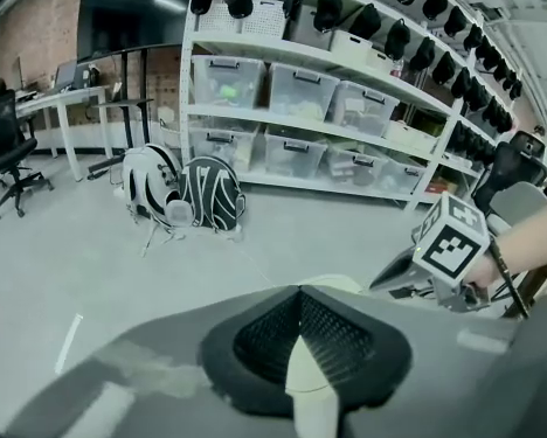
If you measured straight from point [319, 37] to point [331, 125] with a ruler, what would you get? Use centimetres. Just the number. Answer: 54.5
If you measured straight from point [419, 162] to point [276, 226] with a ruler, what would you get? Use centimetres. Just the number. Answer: 141.7
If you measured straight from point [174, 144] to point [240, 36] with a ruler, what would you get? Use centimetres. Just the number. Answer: 88.8
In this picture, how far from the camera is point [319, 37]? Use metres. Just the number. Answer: 0.657
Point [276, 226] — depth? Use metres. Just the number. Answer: 1.141
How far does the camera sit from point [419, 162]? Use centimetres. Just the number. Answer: 124.8
